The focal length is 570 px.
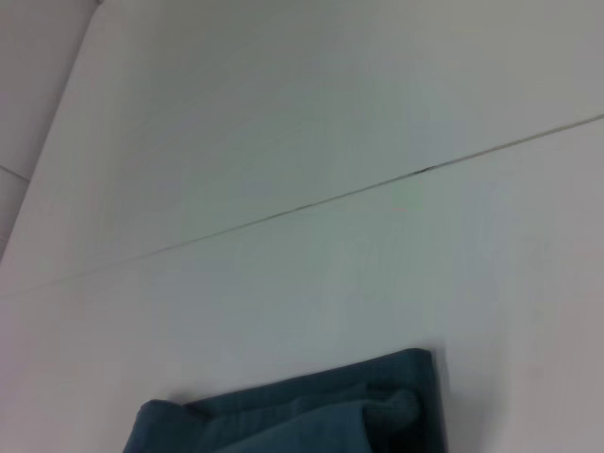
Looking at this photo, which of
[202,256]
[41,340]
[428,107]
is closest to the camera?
[428,107]

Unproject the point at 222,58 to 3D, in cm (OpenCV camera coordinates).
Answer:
(-10.3, -20.3, 68.7)

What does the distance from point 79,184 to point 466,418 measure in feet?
2.14

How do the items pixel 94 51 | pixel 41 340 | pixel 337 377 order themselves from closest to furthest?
pixel 337 377
pixel 41 340
pixel 94 51

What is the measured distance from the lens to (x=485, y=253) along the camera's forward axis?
347 millimetres

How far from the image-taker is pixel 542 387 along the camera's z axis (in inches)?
11.53

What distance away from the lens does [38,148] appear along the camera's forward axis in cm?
96.3

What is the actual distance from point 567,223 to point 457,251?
2.60 inches

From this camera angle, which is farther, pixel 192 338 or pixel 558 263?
pixel 192 338

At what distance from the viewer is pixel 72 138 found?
2.932 ft

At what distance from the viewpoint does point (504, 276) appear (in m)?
0.33

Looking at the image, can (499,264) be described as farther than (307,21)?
No

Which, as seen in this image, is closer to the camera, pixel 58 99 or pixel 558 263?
pixel 558 263

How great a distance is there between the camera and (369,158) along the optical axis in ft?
1.47

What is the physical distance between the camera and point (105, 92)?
2.918 feet

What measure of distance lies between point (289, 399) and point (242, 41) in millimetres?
446

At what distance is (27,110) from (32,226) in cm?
23.5

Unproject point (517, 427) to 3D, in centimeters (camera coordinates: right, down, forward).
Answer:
(10.6, 10.0, 29.2)

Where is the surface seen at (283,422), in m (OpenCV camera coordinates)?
(-0.016, 0.126, 0.374)

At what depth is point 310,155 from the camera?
497 mm

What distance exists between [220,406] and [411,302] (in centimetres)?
16.8

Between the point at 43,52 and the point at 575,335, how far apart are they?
0.99 meters

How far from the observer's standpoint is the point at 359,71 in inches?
19.92
